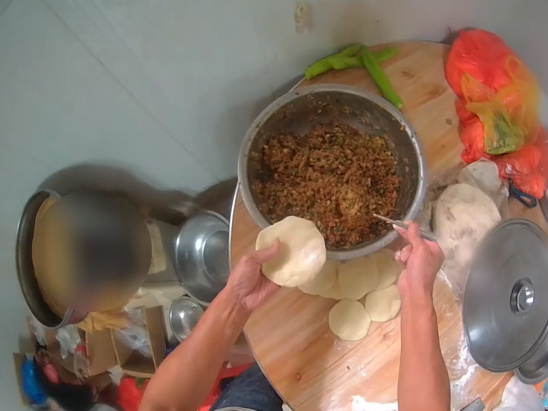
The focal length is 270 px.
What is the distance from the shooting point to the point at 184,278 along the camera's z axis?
3.331ft

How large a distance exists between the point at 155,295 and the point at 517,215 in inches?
60.88

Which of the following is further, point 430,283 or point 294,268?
point 294,268

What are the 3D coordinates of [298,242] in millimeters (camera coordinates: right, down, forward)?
(41, 62, 440)

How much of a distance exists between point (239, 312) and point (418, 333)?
0.280 meters

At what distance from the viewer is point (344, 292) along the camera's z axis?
53.3 centimetres

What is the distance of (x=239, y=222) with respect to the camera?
2.055 ft

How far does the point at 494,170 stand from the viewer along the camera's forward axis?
0.546 meters

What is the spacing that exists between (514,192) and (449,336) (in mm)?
443

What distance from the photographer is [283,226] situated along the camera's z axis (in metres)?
0.453

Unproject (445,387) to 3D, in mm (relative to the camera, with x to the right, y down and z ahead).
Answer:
(253, 276, 270)

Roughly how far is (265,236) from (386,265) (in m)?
0.278

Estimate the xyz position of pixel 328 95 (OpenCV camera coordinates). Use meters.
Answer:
(0.116, -0.255, 0.567)

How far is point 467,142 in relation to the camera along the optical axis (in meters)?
0.553

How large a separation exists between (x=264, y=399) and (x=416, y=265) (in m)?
0.509

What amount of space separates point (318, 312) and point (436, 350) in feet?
0.929

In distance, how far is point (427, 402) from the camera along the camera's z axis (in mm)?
264

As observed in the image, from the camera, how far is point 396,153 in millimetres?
565

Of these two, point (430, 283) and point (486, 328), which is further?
point (486, 328)

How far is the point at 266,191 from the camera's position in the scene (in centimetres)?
57.9
